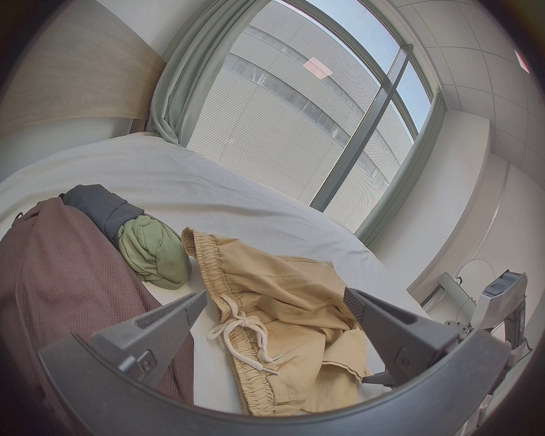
Q: How far does the camera sit from the surface at [349, 119]?
A: 115 cm or so.
Q: What distance is the surface at [255, 343] from the camera at?
A: Its depth is about 15 cm.
Q: Can you tell how far the surface at [266, 351] is from the camera?
A: Somewhere near 13 cm.
Q: Judging by depth only, is the surface at [266, 197] nearer to the viewer than the surface at [359, 312]? True or false?
A: false
Q: please estimate depth for the surface at [357, 301]
A: 7 cm, roughly.
Q: How much distance lies between the surface at [357, 301] and the surface at [266, 197], point to point?
A: I get 76 cm.
